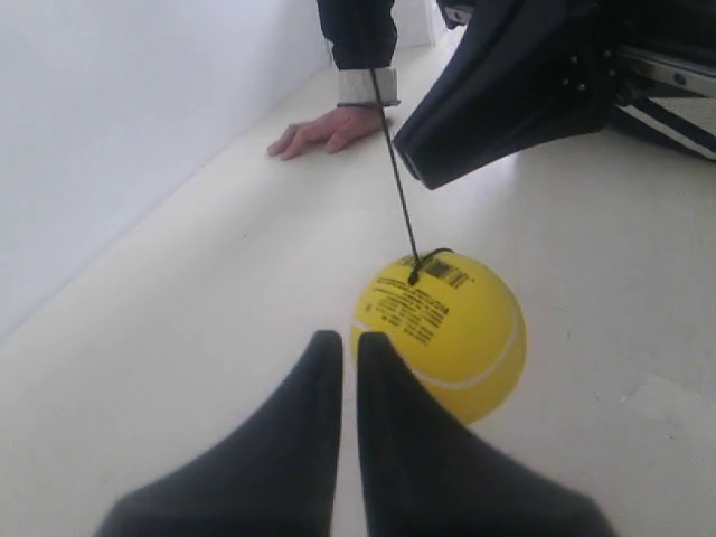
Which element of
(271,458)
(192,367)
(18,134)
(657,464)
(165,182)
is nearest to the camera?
(271,458)

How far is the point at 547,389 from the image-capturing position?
0.35 meters

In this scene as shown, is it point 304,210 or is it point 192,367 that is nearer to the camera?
point 192,367

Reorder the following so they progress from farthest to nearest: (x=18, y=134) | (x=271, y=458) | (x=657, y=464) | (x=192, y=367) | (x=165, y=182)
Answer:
(x=165, y=182) > (x=18, y=134) > (x=192, y=367) > (x=657, y=464) > (x=271, y=458)

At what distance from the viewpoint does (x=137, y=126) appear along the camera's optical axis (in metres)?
0.68

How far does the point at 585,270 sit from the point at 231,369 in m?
0.29

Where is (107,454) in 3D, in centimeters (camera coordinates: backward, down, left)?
(-38.9, 14.8, 17.3)

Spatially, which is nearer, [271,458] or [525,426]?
[271,458]

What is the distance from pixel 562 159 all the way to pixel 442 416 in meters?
0.56

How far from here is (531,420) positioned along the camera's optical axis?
33.6 cm

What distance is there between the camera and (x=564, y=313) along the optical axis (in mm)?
403

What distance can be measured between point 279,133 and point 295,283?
0.41 metres

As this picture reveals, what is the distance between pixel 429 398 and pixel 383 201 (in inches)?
20.44

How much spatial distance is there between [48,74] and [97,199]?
5.51 inches

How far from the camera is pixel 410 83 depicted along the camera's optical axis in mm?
927

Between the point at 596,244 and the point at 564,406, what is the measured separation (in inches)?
6.83

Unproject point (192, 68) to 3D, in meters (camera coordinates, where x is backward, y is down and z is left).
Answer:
(-0.757, -0.239, 0.222)

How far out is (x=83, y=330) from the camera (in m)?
0.53

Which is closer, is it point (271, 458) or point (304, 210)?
point (271, 458)

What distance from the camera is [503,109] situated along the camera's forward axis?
17.7 cm

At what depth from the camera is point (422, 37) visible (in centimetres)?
111.3

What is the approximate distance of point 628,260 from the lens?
1.434 feet

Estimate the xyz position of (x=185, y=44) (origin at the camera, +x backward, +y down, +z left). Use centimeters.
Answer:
(-73.9, -26.5, 22.7)
